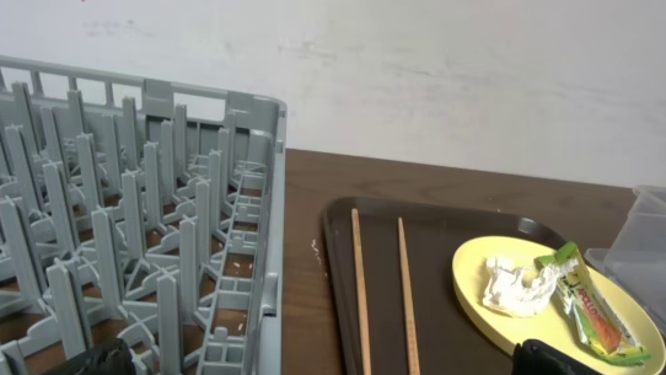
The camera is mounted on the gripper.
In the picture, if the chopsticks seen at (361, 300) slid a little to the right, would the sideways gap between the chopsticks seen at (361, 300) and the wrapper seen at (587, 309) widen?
no

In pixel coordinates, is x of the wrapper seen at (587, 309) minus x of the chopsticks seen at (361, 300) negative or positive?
positive

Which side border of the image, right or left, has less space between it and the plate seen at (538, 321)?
right

